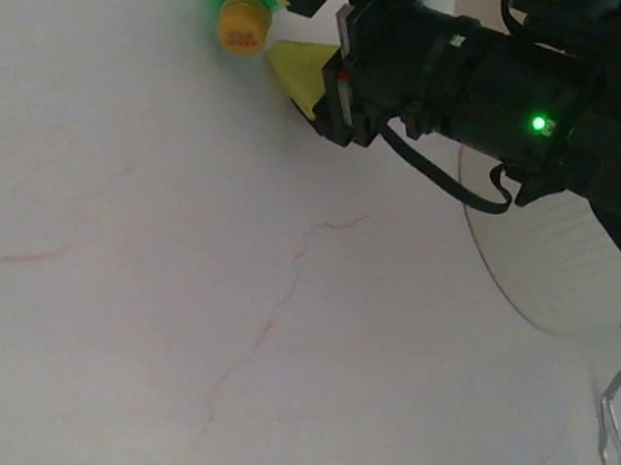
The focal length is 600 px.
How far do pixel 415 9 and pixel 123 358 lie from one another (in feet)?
0.740

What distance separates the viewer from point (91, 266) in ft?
0.897

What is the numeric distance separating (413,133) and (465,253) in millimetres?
211

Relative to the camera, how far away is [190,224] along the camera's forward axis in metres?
0.323

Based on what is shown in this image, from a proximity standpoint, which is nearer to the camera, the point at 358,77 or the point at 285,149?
the point at 358,77

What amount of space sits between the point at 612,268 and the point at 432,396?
0.170 metres

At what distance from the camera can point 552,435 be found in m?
0.503

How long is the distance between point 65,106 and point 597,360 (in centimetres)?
55.0

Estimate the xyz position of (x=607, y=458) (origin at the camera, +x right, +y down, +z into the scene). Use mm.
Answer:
(271, 206, 553)

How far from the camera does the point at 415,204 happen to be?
482mm

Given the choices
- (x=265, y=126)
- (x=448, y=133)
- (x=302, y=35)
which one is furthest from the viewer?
(x=302, y=35)

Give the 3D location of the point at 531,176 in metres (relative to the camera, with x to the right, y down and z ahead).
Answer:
(0.102, -0.025, 0.290)

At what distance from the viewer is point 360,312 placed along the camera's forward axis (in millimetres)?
392

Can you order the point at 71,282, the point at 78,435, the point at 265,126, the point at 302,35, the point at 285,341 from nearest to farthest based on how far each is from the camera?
the point at 78,435 → the point at 71,282 → the point at 285,341 → the point at 265,126 → the point at 302,35

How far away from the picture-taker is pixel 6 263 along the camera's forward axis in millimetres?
247

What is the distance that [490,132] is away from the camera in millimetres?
295

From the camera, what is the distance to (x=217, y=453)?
11.16 inches

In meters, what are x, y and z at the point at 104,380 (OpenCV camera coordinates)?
(-0.092, 0.066, 0.257)

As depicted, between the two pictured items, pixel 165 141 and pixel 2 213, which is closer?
pixel 2 213

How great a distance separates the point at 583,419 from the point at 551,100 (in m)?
0.380

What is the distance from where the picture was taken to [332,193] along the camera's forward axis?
1.365ft

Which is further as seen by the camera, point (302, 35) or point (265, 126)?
point (302, 35)

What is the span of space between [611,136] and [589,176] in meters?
0.017
